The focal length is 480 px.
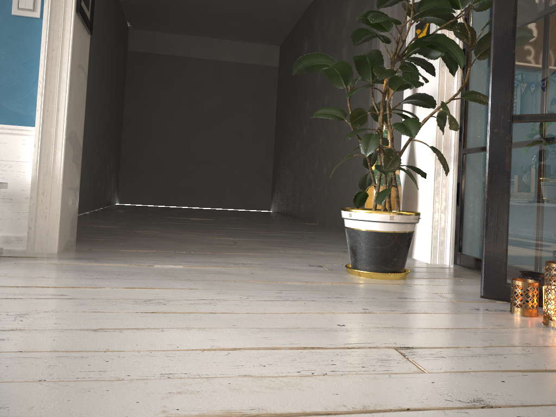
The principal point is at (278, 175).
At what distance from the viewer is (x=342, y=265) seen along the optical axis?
2.43 meters

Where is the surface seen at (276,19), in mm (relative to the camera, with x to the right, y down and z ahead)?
(-29, -2401, 7401)

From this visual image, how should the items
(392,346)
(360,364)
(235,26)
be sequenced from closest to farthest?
1. (360,364)
2. (392,346)
3. (235,26)

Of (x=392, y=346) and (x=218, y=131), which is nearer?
(x=392, y=346)

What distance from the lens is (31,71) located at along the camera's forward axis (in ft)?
7.59

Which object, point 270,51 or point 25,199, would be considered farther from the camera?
point 270,51

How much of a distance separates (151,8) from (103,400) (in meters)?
7.26

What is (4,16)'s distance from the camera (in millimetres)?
2295

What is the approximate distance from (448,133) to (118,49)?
18.8 feet

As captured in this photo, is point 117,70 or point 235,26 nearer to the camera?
point 117,70

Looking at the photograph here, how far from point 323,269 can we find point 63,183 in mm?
1318

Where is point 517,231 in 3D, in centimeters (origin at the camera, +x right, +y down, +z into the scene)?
(84, 20, 169)

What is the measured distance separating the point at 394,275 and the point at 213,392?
1.39 m

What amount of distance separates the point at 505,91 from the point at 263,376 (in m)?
1.36

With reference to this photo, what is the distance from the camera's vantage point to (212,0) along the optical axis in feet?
22.2

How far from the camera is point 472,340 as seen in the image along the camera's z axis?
1.23 metres

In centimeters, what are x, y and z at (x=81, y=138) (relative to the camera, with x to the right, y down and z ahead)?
(-109, -21, 267)

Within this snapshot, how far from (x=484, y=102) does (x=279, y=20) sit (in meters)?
5.86

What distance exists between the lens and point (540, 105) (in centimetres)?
167

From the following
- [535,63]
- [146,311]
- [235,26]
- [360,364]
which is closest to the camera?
[360,364]

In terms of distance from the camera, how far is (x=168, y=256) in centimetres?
239

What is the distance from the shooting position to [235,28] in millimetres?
7905

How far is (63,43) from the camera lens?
2.32 metres
